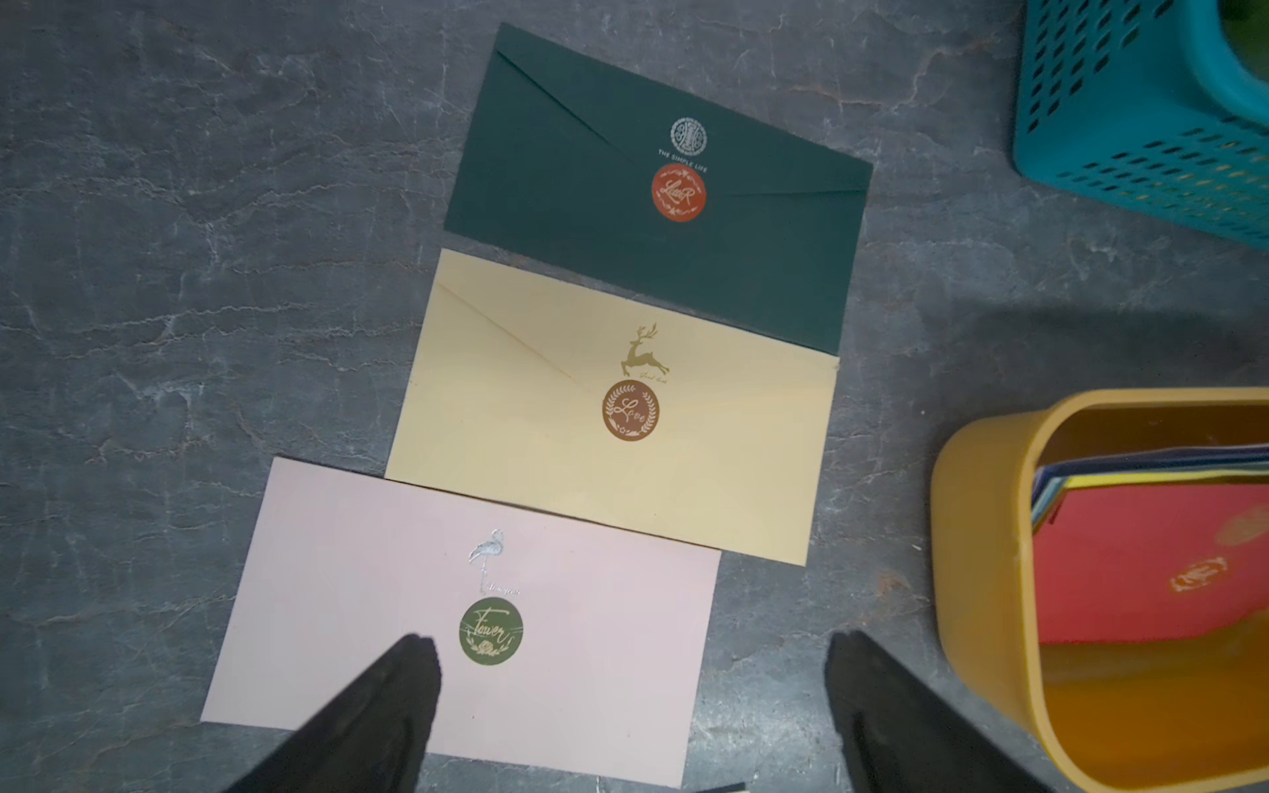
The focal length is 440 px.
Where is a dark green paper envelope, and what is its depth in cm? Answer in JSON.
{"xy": [570, 144], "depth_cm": 23.5}
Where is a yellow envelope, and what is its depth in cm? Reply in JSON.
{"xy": [592, 406], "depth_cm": 22.8}
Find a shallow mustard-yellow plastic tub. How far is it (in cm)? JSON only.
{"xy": [1143, 717], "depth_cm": 22.8}
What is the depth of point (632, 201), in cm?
23.8
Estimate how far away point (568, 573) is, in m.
0.22
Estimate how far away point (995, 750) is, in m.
0.06
